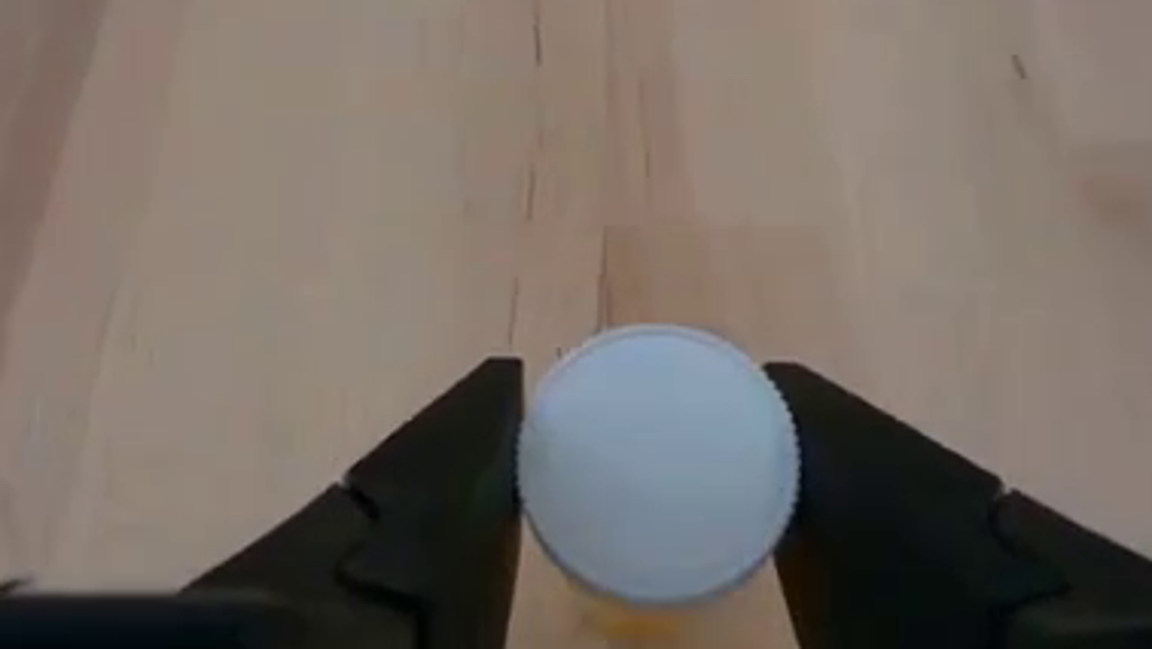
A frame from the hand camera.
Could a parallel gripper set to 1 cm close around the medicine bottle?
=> No.
